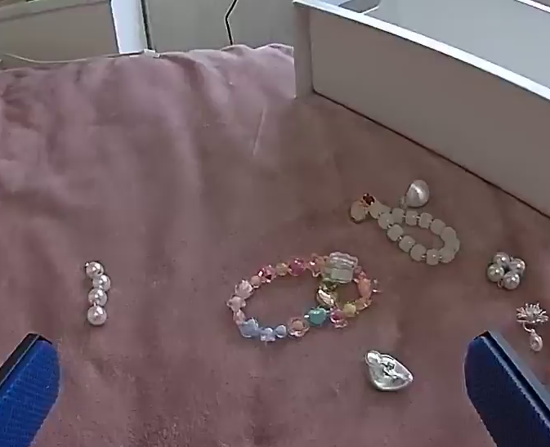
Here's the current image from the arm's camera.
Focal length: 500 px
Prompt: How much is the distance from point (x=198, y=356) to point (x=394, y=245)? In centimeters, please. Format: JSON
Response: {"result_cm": 14.9}

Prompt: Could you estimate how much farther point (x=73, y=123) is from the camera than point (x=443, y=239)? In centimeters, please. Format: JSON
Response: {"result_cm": 12.6}

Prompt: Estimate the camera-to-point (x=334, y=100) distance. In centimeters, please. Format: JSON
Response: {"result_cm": 46.7}

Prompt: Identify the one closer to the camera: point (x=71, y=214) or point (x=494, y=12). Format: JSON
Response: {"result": "point (x=71, y=214)"}

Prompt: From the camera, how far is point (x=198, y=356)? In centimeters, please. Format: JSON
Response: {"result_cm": 27.3}

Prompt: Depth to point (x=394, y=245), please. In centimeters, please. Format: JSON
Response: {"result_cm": 33.2}

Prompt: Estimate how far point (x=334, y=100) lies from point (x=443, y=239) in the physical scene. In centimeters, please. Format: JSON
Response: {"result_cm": 19.6}

